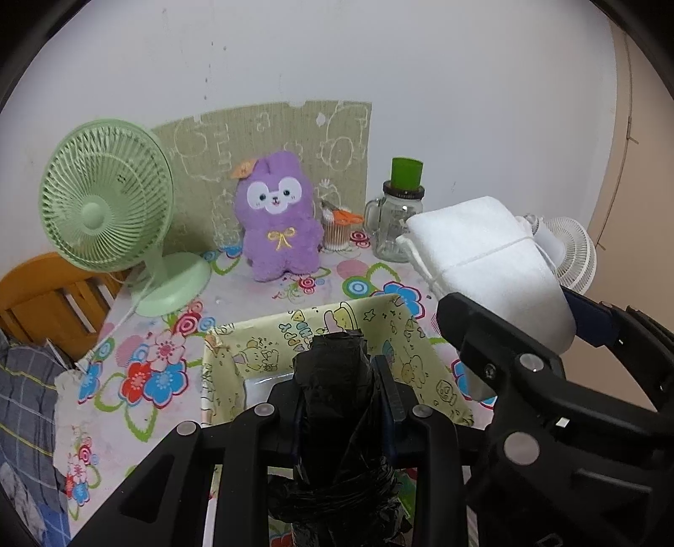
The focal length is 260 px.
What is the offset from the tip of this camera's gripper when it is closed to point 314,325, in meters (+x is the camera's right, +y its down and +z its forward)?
(-0.025, -0.004, 0.120)

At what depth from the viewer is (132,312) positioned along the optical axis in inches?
14.02

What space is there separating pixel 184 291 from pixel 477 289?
16.99 inches

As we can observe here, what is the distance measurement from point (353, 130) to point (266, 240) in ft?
0.881

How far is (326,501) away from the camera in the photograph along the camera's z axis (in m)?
0.063

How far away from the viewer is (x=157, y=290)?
371 mm

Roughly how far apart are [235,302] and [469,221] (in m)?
0.363

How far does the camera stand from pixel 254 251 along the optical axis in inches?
15.70

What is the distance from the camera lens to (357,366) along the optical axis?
85 millimetres

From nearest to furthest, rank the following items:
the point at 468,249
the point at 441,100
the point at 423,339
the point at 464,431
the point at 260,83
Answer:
the point at 464,431, the point at 468,249, the point at 423,339, the point at 260,83, the point at 441,100

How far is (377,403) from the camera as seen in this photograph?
0.282 feet

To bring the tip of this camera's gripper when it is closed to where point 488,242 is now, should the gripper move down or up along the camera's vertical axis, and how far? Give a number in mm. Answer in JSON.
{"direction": "up", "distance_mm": 58}

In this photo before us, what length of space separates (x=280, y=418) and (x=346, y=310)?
18.0 cm

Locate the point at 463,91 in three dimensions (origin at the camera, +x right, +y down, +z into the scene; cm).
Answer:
(26.7, -44.1, 38.3)

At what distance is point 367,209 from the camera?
0.455 meters

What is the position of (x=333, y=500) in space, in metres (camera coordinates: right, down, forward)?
(-0.002, 0.065, 0.063)

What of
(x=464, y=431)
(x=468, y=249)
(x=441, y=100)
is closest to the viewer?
(x=464, y=431)

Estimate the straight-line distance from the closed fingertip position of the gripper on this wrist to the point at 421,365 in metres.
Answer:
0.117

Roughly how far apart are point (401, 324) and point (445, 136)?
0.460 meters

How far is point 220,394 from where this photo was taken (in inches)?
7.61

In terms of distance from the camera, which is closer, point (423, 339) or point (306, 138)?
point (423, 339)

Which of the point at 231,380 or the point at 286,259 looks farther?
the point at 286,259

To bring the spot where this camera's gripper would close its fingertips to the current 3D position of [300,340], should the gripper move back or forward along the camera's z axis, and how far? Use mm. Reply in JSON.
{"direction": "forward", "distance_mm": 124}

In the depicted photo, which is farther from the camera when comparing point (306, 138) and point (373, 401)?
point (306, 138)

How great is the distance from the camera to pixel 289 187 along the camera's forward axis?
0.395 m

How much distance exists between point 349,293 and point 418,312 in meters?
0.111

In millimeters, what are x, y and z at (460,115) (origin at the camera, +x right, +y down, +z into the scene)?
(265, -394, 424)
